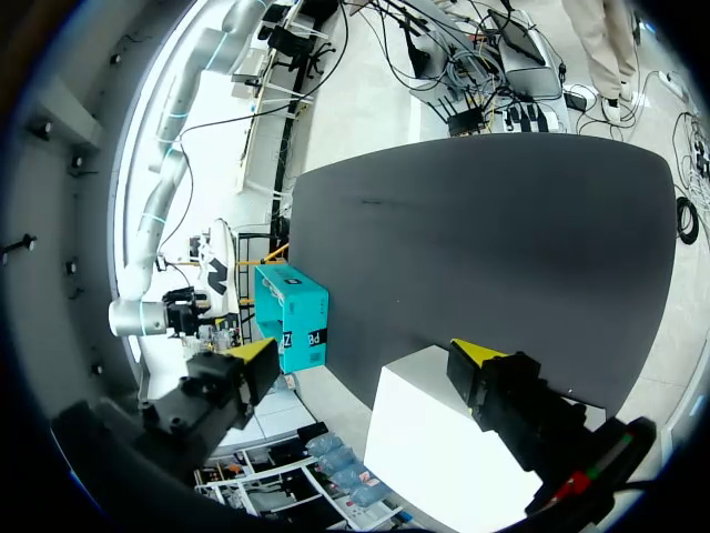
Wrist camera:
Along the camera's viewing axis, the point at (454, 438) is 0.225 meters out.
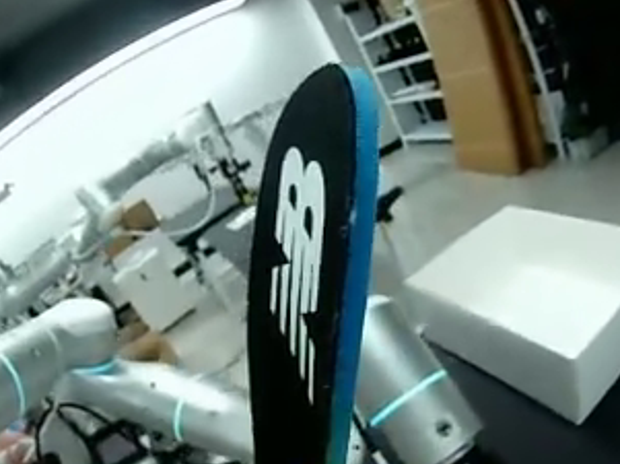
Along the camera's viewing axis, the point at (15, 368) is 0.400 meters out.
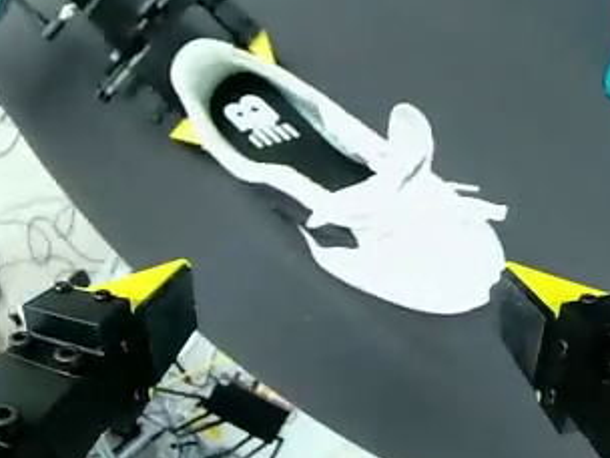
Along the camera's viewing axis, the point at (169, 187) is 0.388 meters out.
